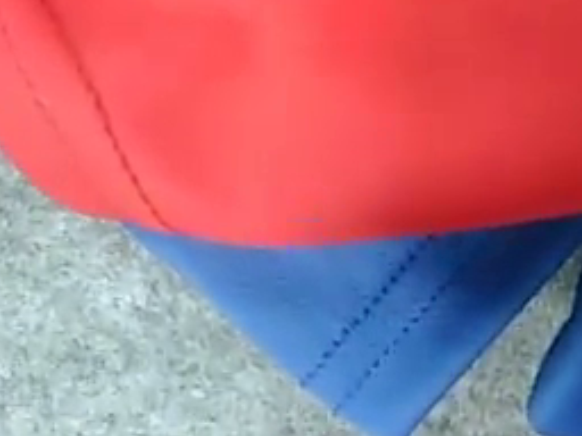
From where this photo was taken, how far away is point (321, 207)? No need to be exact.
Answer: It's roughly 5 in from the lens.
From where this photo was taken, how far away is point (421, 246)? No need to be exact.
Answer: It's roughly 6 in from the lens.
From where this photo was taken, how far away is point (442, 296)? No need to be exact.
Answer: It's roughly 6 in from the lens.
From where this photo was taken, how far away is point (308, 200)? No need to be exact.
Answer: It's roughly 5 in from the lens.
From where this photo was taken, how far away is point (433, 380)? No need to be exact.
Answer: It's roughly 6 in from the lens.
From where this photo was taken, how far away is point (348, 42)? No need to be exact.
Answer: It's roughly 5 in from the lens.
